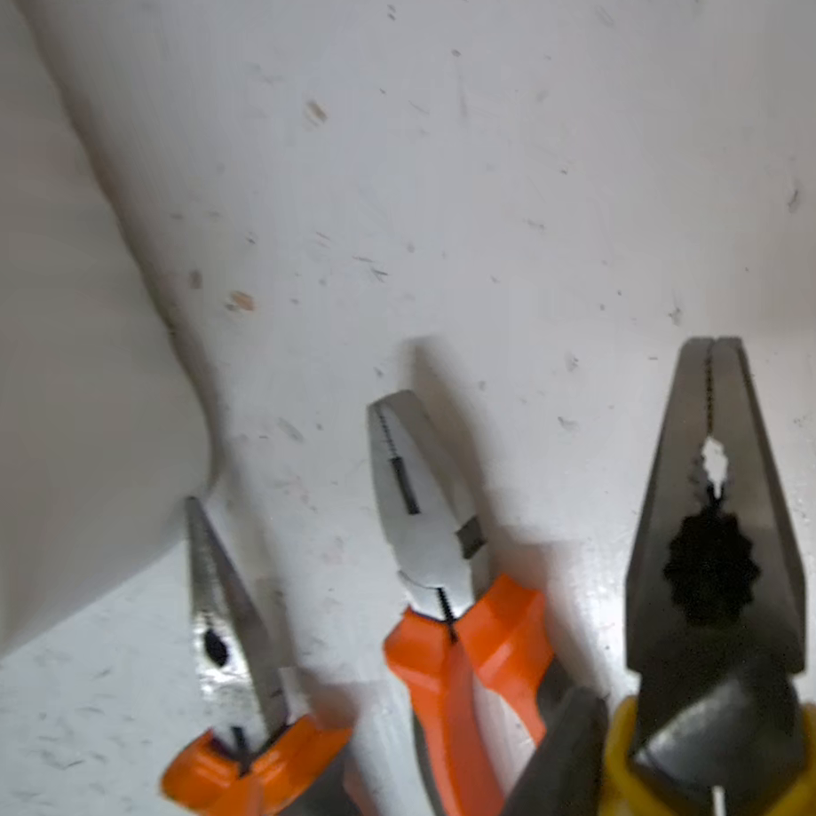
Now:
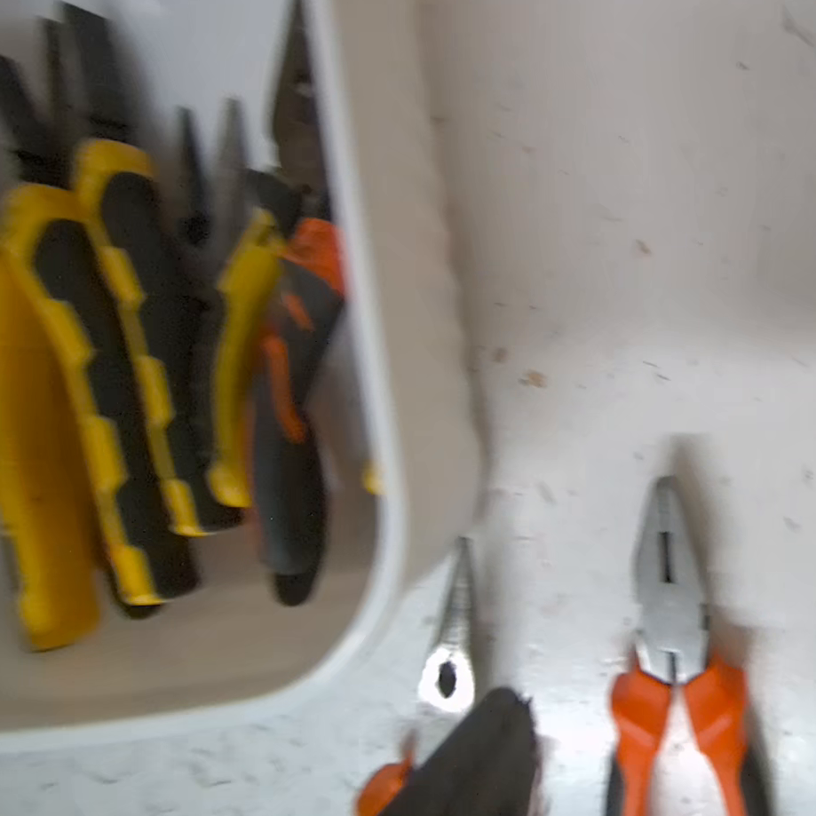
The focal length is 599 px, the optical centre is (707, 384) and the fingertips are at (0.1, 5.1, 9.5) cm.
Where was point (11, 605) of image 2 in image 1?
out of view
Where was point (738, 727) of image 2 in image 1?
[529, 653]
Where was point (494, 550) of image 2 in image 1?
[252, 503]
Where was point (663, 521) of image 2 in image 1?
[391, 446]
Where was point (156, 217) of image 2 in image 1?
out of view
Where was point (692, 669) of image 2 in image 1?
[464, 601]
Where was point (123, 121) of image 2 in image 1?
out of view
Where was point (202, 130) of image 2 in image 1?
out of view
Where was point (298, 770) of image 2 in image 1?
[139, 743]
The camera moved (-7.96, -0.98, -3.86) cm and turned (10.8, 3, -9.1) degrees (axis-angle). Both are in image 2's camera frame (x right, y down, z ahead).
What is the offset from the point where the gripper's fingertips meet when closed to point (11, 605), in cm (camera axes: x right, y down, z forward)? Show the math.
Same point in image 1: out of view, so can't triangulate
Depth by eye ≈ 17.3 cm
Right of the camera ≈ -20.2 cm
Down from the camera ≈ 6.0 cm
Offset = (right, down, depth) - fingertips = (-20.2, 6.0, 17.3) - (0.1, 5.1, 9.5) = (-20.3, 0.9, 7.8) cm
Between the fingers? no
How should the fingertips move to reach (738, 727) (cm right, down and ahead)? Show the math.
Same point in image 1: (529, 653)
Lens distortion: small
Without the rotation = (529, 653) rotated by (-10.8, -3, 9.1) degrees = (417, 770)
Parallax in x = 417 - 738 = -321 px
Pixels from centre = 417 - 707 = -290 px
Depth = (focal length · move right - pixels from centre · move ahead) / parallax = (599 · (-7.96) - (-290) · (-3.86)) / (-321) = (-4768.04 - 1119.4) / (-321) = -5887.44 / (-321) = 18.3 cm
Right of the camera ≈ 0.9 cm
Down from the camera ≈ 9.8 cm
Offset = (right, down, depth) - fingertips = (0.9, 9.8, 18.3) - (0.1, 5.1, 9.5) = (0.8, 4.7, 8.8) cm
Between the fingers? no
